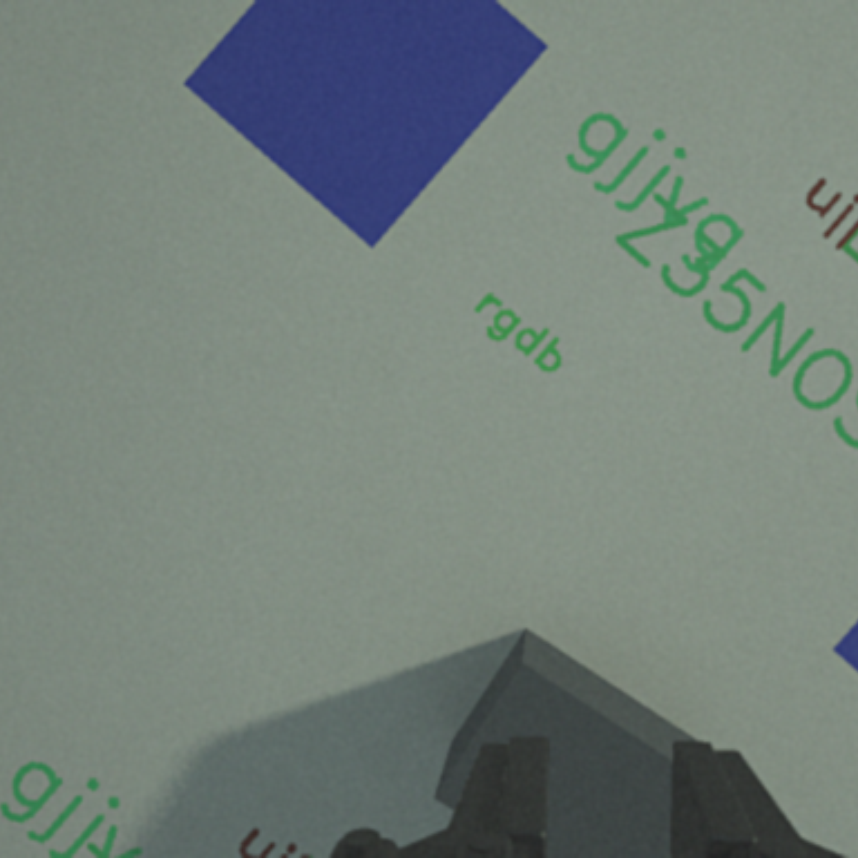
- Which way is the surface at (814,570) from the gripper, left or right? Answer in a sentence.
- It's right for the surface at (814,570).
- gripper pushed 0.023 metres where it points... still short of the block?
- Yes.
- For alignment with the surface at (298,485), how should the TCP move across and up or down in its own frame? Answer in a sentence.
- Adjust 0.072 metres left and 0.047 metres up.
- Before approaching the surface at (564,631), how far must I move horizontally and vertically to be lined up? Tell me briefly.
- Approximately 0.007 metres left and 0.011 metres up.
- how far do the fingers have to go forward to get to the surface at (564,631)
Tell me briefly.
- Close to 0.068 metres.
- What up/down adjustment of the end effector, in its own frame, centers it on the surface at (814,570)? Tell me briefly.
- 0.026 metres up relative to the gripper axis.
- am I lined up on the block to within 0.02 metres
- Yes.
